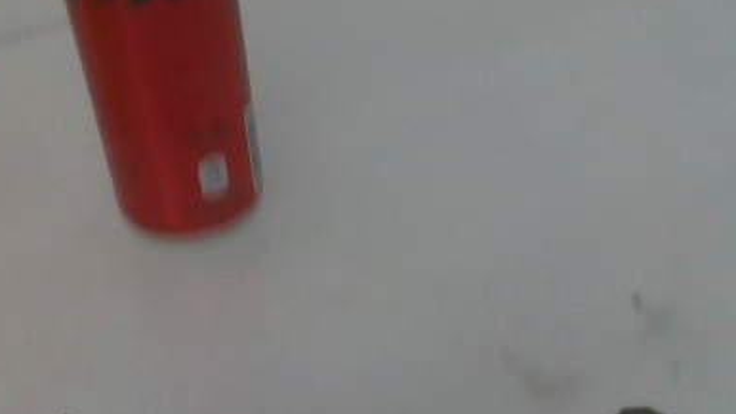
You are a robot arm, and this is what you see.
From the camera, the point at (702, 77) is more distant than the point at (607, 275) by 12.2 cm.
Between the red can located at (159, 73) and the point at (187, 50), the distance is 1.1 cm.
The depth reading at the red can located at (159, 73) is 26.8 cm.
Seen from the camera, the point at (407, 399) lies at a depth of 25.6 cm.
